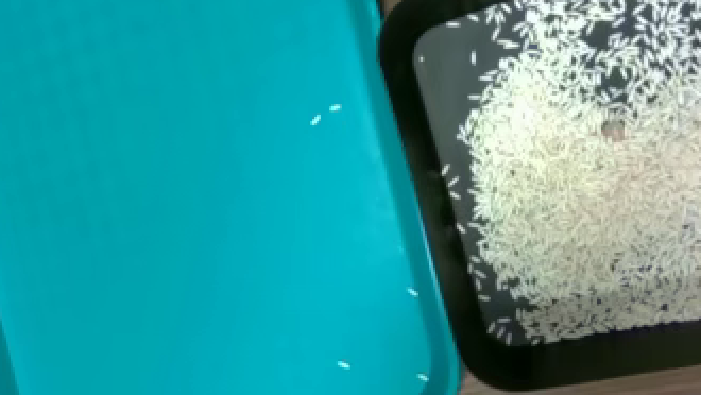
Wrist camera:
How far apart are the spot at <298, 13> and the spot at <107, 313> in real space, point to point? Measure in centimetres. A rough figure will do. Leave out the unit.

21

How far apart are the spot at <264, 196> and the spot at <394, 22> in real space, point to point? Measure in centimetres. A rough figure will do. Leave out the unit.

11

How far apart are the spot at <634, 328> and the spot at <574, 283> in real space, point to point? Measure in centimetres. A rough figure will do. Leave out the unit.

3

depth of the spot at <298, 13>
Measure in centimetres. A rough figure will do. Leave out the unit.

37

